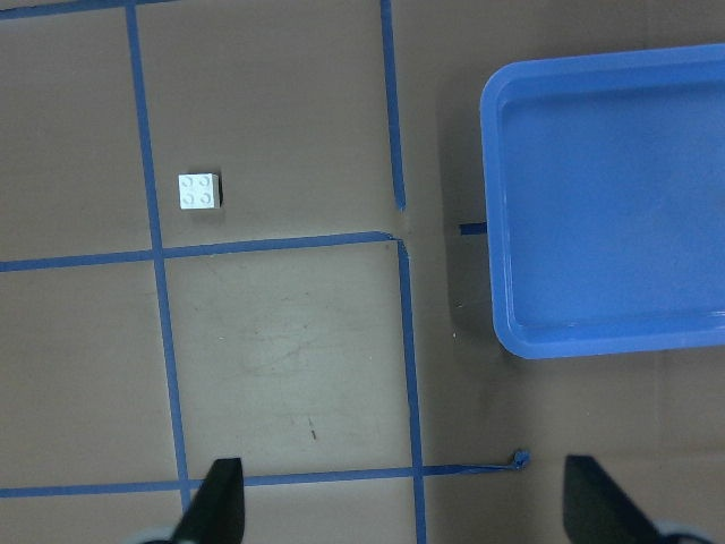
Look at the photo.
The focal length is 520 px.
How much distance separates the camera from pixel (99,218)? about 518 mm
What's the depth to pixel (440,440)? about 528 mm
Give me the range from the camera to pixel (67,39). about 500 mm
What is the distance between pixel (152,418) and pixel (660,94), measured point to point? about 586 mm
I need to know if pixel (152,418) is closer than 800 mm to the camera. yes
What's the distance to pixel (409,109) from the camera position? about 495 mm
distance from camera to pixel (420,122)? about 496 mm
